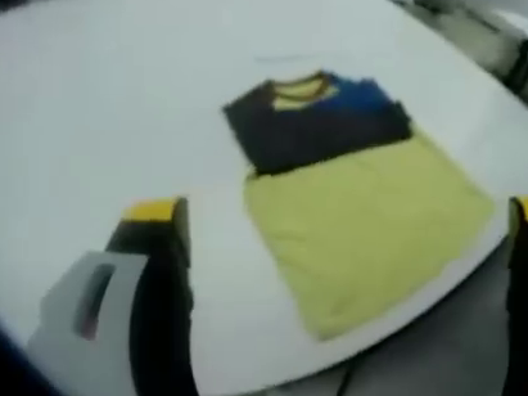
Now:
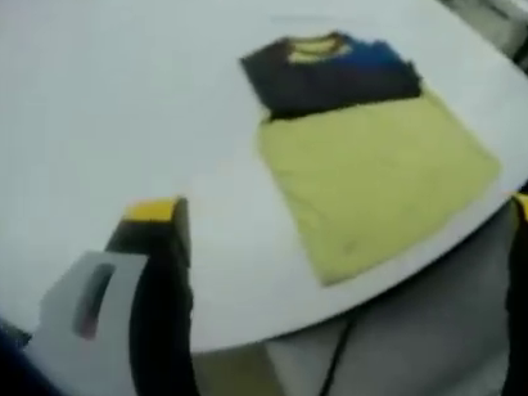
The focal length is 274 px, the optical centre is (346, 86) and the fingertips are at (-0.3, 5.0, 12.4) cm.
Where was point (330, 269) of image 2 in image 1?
[325, 325]
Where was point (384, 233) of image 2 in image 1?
[378, 286]
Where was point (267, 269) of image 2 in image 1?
[262, 326]
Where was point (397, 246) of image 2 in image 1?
[392, 297]
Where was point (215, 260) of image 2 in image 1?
[210, 314]
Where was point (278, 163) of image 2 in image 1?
[266, 222]
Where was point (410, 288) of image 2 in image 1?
[409, 334]
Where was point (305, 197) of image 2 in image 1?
[295, 256]
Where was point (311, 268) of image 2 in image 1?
[305, 325]
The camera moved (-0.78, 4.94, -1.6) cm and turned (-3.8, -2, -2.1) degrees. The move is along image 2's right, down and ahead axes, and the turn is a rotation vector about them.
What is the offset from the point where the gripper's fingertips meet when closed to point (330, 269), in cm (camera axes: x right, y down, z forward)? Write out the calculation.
In image 1: (325, 325)
Lens distortion: too large to triangulate
Estimated depth ≈ 25.0 cm
Right of the camera ≈ -1.7 cm
Down from the camera ≈ 20.0 cm
From the fingertips = (right, down, depth) - fingertips = (-1.7, 20.0, 25.0) - (-0.3, 5.0, 12.4) = (-1.4, 15.0, 12.6) cm
Is that point where the fingertips would close? no
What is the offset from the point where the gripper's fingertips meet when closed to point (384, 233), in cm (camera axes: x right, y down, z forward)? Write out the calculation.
In image 1: (378, 286)
Lens distortion: too large to triangulate
Estimated depth ≈ 30.0 cm
Right of the camera ≈ 4.7 cm
Down from the camera ≈ 18.0 cm
From the fingertips = (right, down, depth) - fingertips = (4.7, 18.0, 30.0) - (-0.3, 5.0, 12.4) = (5.0, 13.0, 17.6) cm
Is that point where the fingertips would close? no
